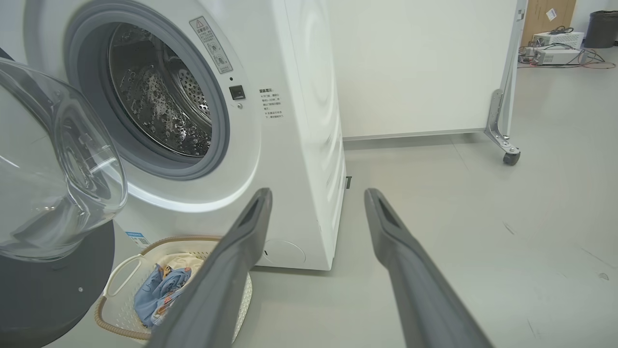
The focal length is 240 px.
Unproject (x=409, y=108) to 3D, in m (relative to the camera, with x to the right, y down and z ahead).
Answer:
(0.402, -0.334, 0.934)

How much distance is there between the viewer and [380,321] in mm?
494

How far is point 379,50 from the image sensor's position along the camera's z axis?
83.3 cm

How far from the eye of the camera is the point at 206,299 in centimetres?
6.1

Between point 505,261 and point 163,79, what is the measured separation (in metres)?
0.979

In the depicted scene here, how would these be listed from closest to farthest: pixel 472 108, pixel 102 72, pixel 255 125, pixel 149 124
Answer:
pixel 255 125 → pixel 102 72 → pixel 149 124 → pixel 472 108

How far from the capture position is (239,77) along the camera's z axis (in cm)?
36.2

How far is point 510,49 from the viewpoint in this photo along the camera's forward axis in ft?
2.507

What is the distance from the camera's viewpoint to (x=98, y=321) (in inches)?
16.82

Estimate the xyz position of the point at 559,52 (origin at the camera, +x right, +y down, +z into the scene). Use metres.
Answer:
(1.959, -1.081, 1.714)

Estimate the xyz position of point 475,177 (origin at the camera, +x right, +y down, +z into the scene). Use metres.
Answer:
(0.585, -0.052, 0.814)

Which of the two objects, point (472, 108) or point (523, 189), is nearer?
point (523, 189)

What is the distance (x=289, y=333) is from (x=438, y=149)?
36.17 inches

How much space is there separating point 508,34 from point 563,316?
2.742 ft

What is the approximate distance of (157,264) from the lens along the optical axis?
0.584 m

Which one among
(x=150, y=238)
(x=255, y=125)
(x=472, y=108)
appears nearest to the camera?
(x=255, y=125)

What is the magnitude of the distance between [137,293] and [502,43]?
1.301 meters

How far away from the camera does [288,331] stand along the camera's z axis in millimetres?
509

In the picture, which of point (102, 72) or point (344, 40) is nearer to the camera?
point (102, 72)

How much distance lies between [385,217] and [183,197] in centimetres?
55.3

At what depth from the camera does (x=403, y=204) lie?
2.521 ft

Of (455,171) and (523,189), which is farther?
(455,171)

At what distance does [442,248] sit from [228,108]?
602mm
